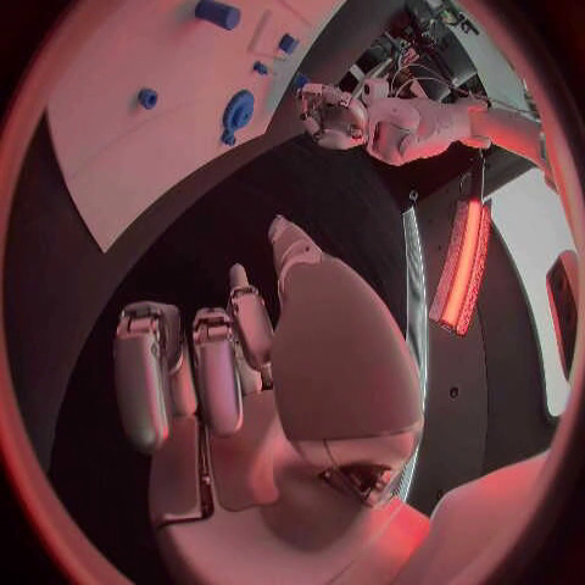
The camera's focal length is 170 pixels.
The difference in camera distance, the spot at (237, 121) minus the spot at (168, 145), is 2.3 inches.
The spot at (190, 139) sits 6.4 inches from the camera.
The direct distance between the spot at (168, 145) and the spot at (161, 139) works out to 0.7 inches.
The range from the camera to the spot at (201, 132) is 6.8 inches.
The camera sees the spot at (161, 139) at a depth of 4.8 inches.
